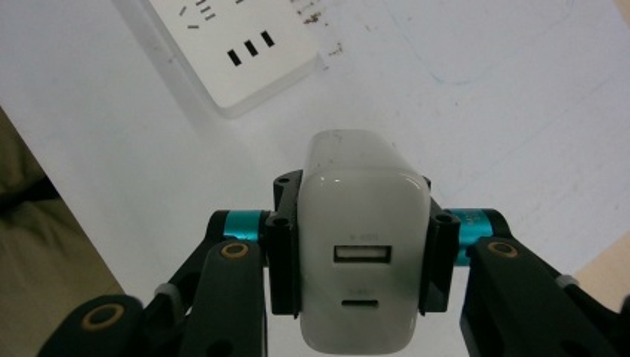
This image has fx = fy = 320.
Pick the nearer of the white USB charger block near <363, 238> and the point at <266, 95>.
white USB charger block near <363, 238>
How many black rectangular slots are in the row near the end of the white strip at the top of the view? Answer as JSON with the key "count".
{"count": 3}
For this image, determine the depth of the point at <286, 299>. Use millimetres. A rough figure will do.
83
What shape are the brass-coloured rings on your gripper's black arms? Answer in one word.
Round
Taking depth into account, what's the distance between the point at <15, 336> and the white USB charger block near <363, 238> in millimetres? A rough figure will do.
419
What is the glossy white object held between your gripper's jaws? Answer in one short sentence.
It is a USB charger.
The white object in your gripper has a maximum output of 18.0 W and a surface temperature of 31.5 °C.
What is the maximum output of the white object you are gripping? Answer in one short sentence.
Its maximum output is 18.0 W.
